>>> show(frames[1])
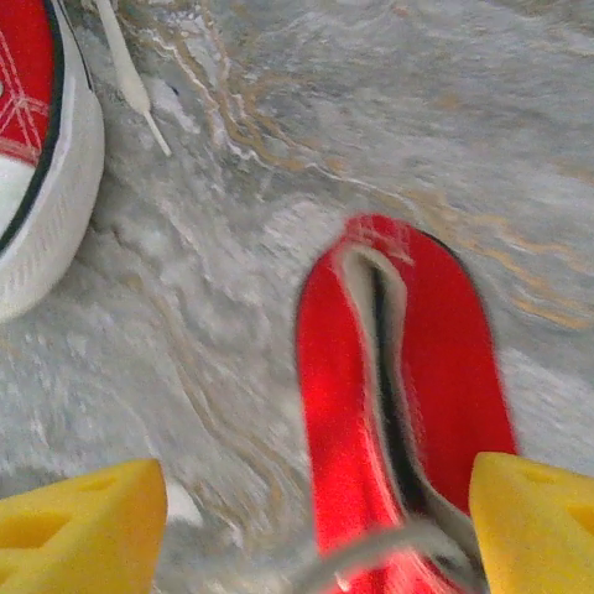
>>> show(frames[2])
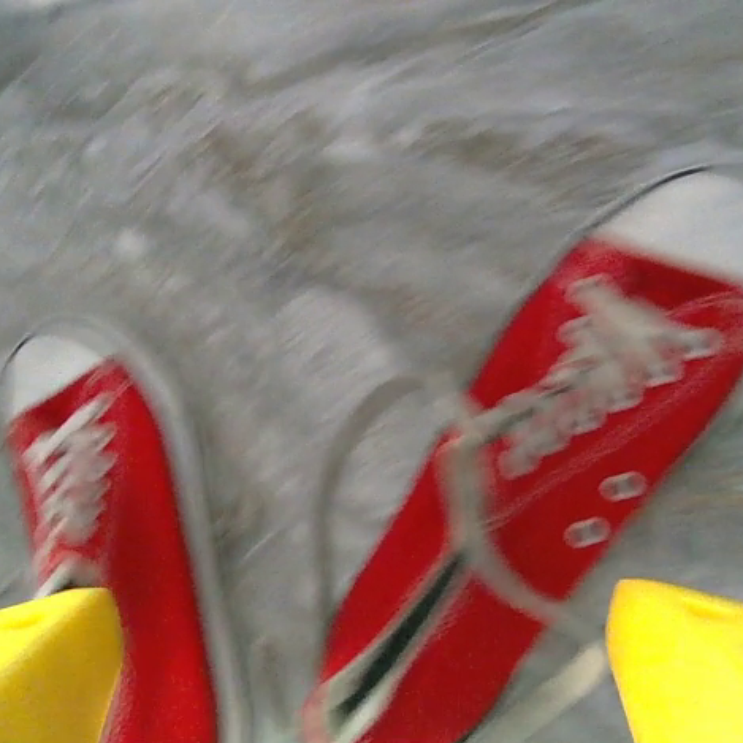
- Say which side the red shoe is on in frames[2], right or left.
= left
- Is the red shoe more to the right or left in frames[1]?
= right
